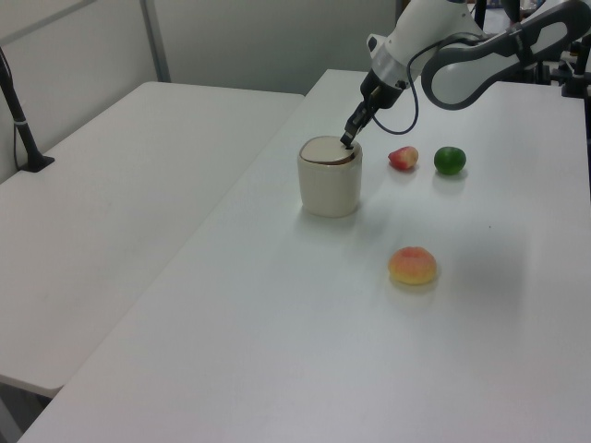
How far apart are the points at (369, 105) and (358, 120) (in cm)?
3.4
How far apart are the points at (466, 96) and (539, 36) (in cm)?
13.3
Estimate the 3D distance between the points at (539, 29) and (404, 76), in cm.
24.7
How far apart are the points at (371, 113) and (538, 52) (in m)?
0.337
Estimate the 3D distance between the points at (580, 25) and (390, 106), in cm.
35.7
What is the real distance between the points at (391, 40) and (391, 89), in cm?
9.1
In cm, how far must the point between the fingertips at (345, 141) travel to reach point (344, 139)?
1.7
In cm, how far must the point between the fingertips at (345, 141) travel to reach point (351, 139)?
2.0
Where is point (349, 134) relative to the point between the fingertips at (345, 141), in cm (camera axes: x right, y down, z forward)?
0.5, -1.1, -2.8
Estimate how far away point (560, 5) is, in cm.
81.2
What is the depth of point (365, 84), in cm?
106.9
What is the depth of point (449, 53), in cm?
89.0
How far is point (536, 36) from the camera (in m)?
0.834
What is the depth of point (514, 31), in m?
0.842
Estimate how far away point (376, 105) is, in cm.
106.9
